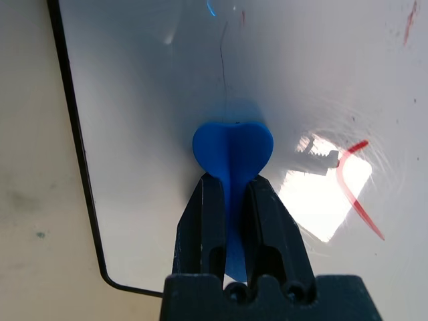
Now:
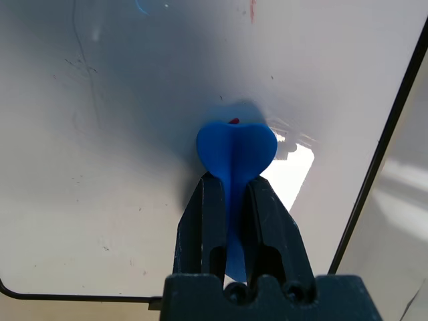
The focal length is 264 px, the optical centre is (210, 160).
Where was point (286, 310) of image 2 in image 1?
on the gripper
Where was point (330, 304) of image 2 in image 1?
on the gripper
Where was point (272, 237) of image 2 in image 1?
on the gripper
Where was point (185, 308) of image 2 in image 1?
on the gripper
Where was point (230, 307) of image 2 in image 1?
on the gripper
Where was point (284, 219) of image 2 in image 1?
on the gripper
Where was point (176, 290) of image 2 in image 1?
on the gripper
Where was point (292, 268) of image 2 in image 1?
on the gripper
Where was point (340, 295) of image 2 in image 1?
on the gripper
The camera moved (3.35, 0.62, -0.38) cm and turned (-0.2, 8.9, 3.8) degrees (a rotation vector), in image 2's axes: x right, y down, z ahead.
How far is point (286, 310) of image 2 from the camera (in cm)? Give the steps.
In image 1: it moves with the camera, so can't triangulate
Estimated depth ~ 5.8 cm
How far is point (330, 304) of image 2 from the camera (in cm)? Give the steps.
In image 1: it moves with the camera, so can't triangulate
Estimated depth ~ 5.9 cm
